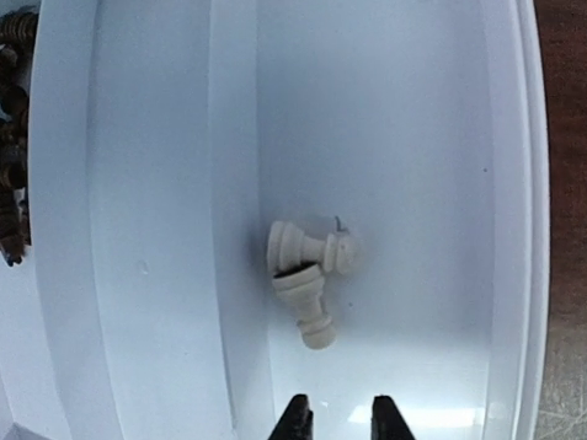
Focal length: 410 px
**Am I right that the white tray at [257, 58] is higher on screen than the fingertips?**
yes

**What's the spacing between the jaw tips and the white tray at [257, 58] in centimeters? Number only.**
11.5

